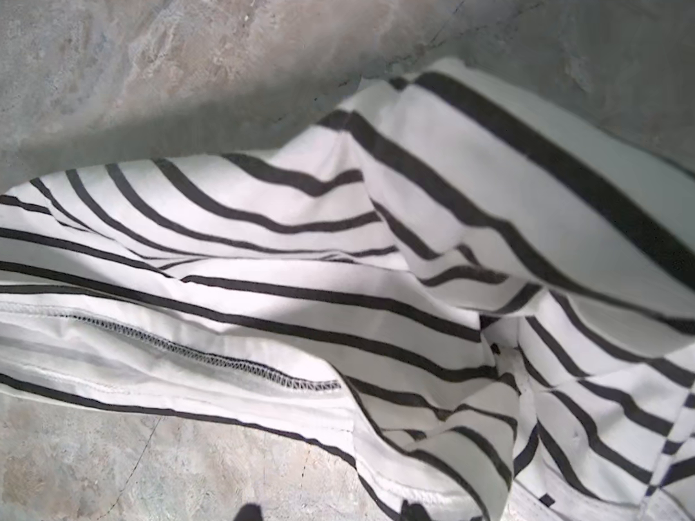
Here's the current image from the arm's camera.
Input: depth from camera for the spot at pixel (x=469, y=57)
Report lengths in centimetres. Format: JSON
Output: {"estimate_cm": 19.3}
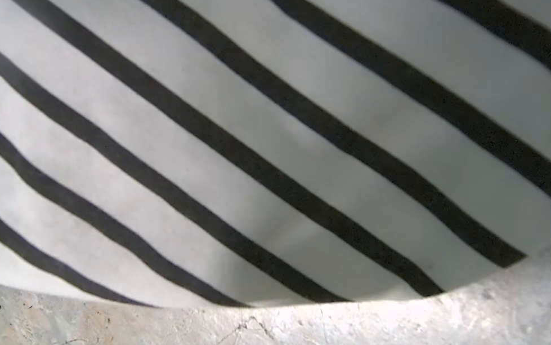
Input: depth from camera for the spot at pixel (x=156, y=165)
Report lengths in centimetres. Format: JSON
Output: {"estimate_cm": 11.9}
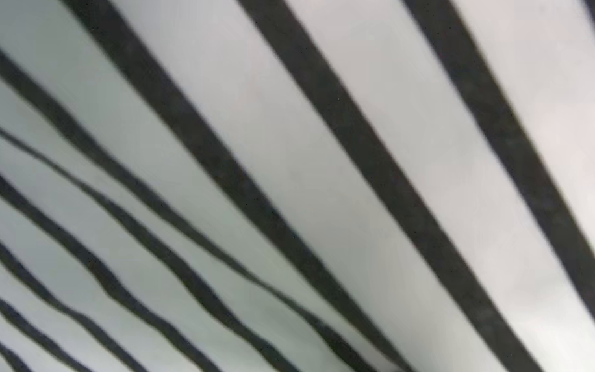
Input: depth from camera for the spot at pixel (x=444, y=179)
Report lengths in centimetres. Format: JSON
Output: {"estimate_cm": 6.7}
